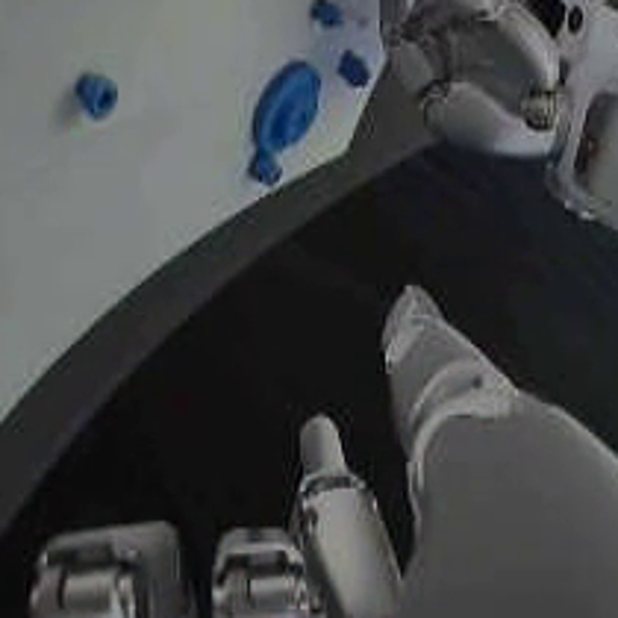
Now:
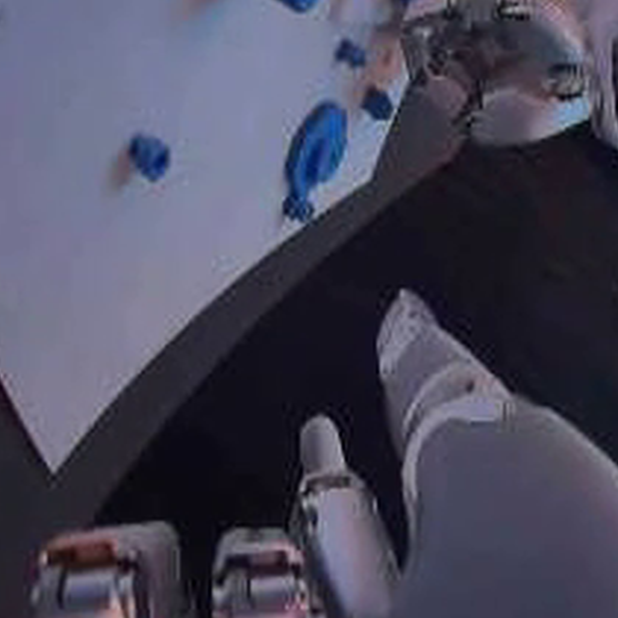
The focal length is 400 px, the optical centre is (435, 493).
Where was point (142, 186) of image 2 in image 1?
[89, 127]
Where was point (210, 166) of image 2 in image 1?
[168, 114]
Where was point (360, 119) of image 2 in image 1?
[335, 83]
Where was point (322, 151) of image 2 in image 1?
[291, 113]
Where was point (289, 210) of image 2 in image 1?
[255, 171]
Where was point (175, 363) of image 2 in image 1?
[130, 323]
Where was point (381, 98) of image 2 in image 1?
[357, 64]
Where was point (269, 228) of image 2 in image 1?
[235, 187]
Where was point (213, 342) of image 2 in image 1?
[172, 305]
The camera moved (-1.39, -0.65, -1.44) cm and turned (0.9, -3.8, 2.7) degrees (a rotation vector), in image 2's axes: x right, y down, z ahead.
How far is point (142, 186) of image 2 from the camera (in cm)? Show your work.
Same point in image 1: (89, 127)
Lens distortion: too large to triangulate
Depth ~ 13.4 cm
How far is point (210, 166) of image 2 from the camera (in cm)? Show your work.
Same point in image 1: (168, 114)
Lens distortion: too large to triangulate
Depth ~ 17.2 cm
